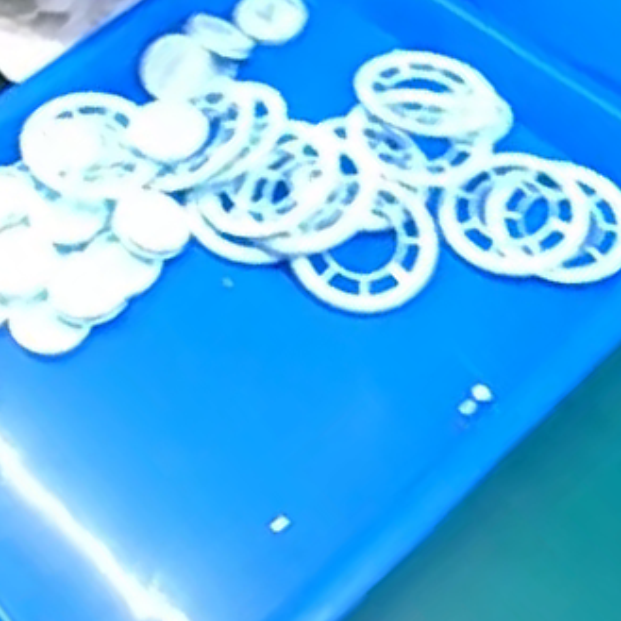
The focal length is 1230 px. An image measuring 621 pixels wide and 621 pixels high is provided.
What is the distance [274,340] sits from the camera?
1.575 feet

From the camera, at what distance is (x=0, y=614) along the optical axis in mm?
424

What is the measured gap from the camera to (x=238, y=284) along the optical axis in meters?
0.491

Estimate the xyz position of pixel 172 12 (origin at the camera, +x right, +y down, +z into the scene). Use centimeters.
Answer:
(-6.2, -13.5, 54.5)

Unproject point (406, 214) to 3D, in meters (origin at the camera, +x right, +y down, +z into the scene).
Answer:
(0.038, -0.039, 0.497)

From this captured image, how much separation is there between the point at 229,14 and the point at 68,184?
123mm

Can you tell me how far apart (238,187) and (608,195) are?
151 mm

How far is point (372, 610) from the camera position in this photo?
44.3cm

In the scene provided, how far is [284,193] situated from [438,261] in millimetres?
67

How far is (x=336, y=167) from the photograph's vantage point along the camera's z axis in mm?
499

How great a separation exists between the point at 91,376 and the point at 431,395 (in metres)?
0.129

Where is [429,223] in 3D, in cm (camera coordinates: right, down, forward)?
(4.7, -3.5, 49.9)

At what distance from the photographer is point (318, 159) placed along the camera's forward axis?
50.0cm

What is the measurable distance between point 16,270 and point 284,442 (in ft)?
0.415

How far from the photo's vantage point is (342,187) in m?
0.493

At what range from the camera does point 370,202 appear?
1.620 ft

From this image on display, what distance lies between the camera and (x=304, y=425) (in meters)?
0.464

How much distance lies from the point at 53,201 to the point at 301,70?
136 millimetres
